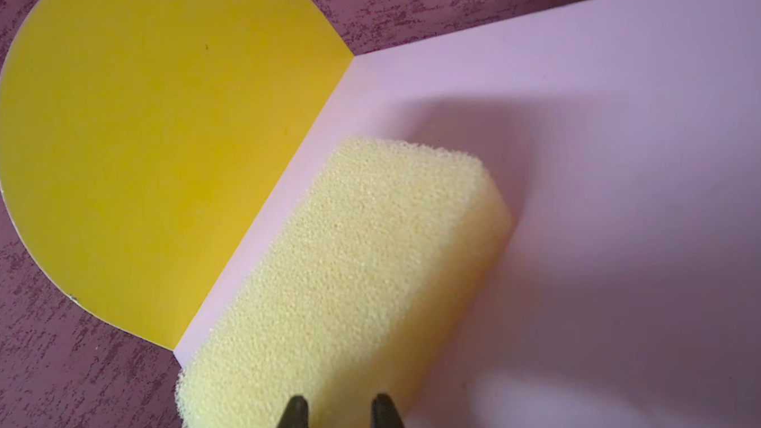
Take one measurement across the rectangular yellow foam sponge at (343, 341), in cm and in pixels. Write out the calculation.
Actual size: about 6.5 cm
Edge pixels: (243, 284), (418, 385)
Size in pixels = sqrt((418 - 243)^2 + (385 - 284)^2) = 202 px
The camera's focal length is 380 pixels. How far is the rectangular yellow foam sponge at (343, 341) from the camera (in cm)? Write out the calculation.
Distance = focal length * actual size / size in pixels = 380 * 6.5 / 202 = 12.2 cm
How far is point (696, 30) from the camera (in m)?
0.111
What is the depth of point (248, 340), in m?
0.119
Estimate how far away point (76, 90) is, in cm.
16.8
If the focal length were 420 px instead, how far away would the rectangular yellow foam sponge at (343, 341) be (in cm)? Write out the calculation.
Distance = focal length * actual size / size in pixels = 420 * 6.5 / 202 = 13.5 cm
